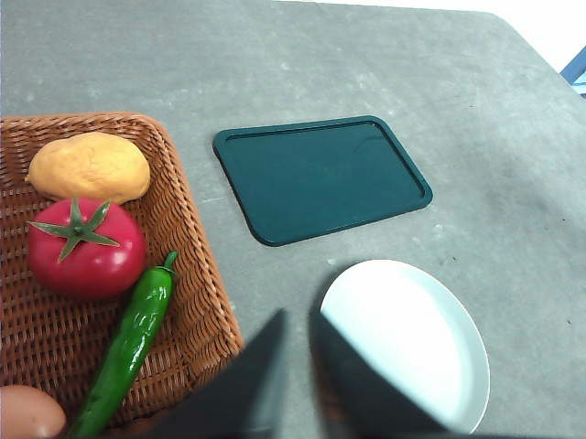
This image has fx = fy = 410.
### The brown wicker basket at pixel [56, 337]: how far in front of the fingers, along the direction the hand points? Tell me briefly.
The brown wicker basket: 16.7 cm.

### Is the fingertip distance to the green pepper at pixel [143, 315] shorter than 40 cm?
yes

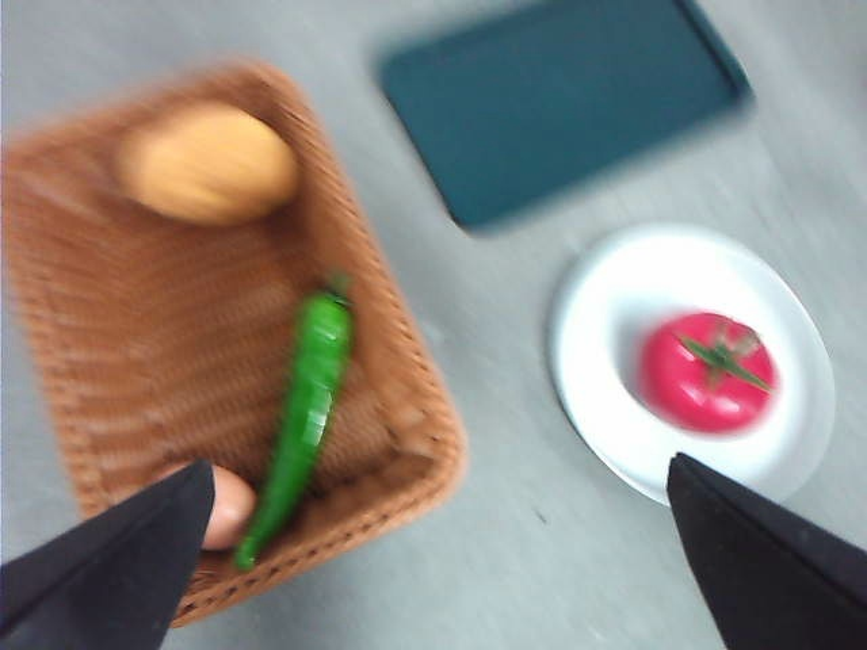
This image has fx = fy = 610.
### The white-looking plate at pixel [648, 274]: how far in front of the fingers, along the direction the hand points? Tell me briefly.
The white-looking plate: 32.4 cm.

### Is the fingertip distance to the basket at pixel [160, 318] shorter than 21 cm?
no

